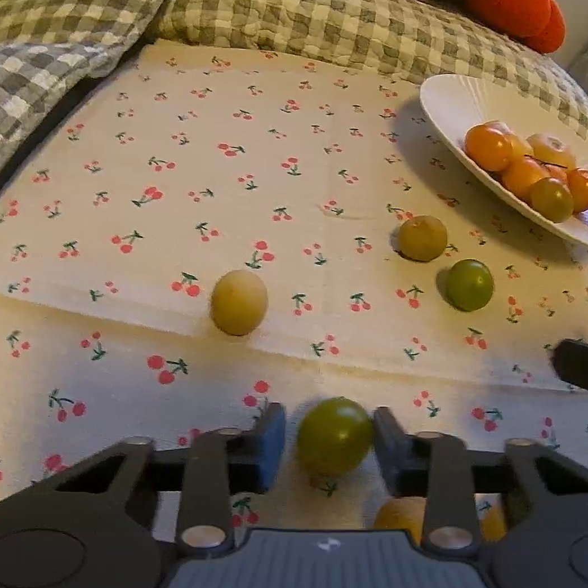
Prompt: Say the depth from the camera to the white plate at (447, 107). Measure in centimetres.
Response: roughly 29.9 centimetres

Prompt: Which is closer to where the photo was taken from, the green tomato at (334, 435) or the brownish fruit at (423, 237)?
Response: the green tomato

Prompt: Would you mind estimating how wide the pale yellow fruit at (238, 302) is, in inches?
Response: roughly 1.0 inches

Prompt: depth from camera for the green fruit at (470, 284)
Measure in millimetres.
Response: roughly 217 millimetres

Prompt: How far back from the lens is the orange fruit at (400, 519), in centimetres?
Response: roughly 13.9 centimetres

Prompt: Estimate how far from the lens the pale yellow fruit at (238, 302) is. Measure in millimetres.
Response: roughly 174 millimetres

